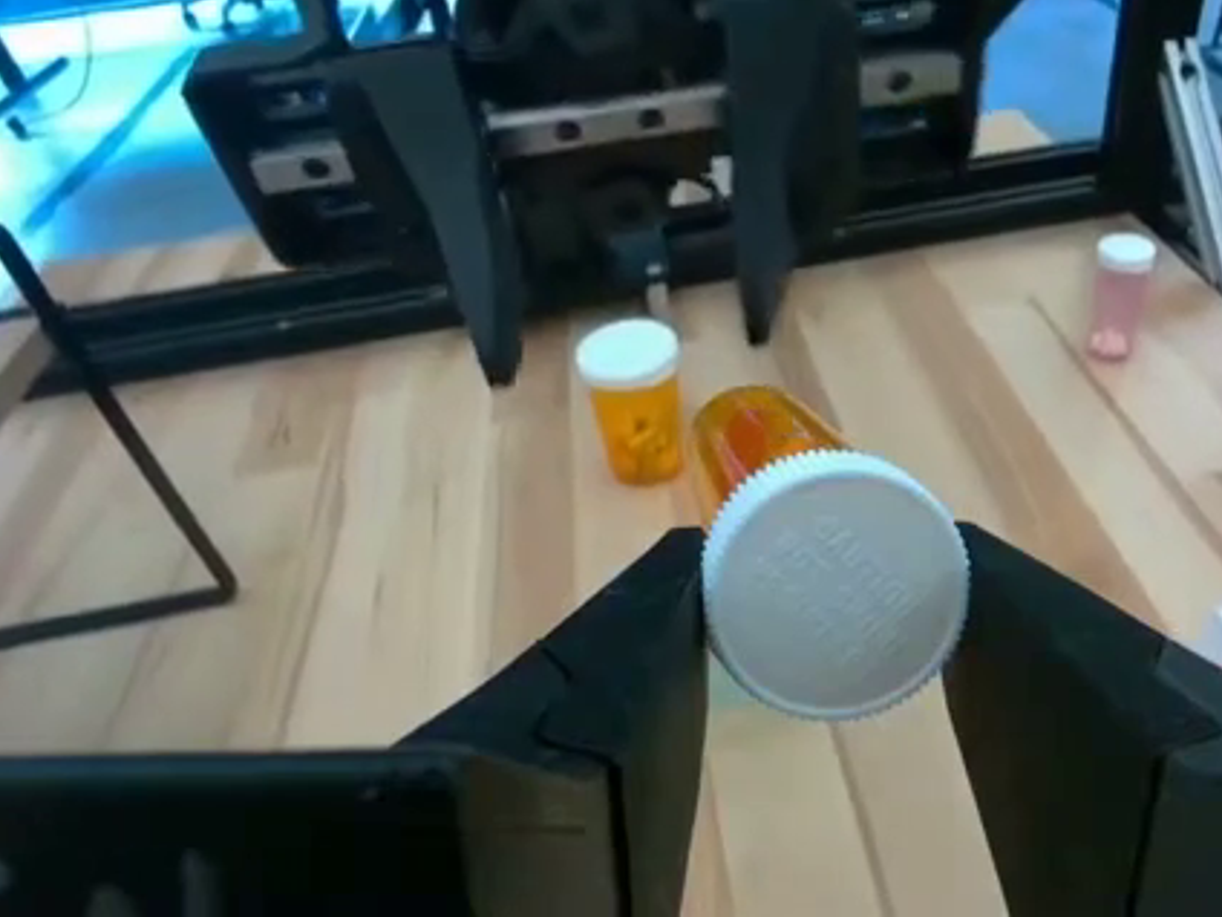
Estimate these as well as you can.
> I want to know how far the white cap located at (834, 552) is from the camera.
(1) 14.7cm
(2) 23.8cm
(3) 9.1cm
3
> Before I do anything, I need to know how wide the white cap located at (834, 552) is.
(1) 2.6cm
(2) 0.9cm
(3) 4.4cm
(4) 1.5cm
1
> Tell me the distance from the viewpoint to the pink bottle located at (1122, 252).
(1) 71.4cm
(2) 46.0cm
2
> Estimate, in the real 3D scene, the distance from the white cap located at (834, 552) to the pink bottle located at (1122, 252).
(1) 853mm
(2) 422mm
2
